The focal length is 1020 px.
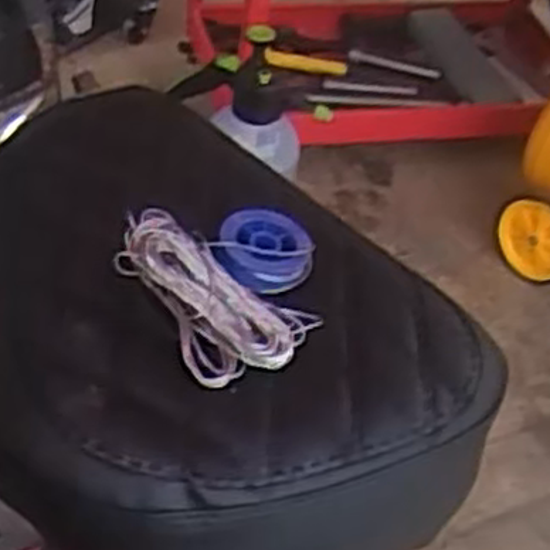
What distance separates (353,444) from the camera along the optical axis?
14.48 inches

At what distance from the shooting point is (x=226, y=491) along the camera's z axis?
0.347 meters

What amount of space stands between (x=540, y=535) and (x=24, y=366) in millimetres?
1003

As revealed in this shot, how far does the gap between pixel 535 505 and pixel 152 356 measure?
100.1 cm

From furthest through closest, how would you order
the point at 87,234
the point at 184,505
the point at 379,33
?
the point at 379,33 > the point at 87,234 > the point at 184,505

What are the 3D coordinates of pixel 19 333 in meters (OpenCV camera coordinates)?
(-0.099, 0.023, 0.388)

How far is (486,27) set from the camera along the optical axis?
79.69 inches

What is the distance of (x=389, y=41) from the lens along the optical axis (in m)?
1.902

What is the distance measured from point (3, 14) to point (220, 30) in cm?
101.0

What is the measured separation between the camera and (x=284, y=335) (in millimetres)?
384

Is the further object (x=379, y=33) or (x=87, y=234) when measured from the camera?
(x=379, y=33)

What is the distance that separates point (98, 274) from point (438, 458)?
0.499ft

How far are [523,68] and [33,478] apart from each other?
68.67 inches

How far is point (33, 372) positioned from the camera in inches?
14.85

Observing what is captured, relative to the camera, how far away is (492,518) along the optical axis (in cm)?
124.8

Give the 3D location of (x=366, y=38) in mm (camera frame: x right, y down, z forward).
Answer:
(158, -411, 1853)

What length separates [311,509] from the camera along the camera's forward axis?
1.160ft

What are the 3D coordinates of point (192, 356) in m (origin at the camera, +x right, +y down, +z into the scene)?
(-0.031, 0.031, 0.379)

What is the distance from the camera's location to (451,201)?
169.2cm

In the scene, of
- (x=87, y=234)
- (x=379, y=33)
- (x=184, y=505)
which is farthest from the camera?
(x=379, y=33)

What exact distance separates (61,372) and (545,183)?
4.275ft

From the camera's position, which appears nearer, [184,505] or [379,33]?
[184,505]
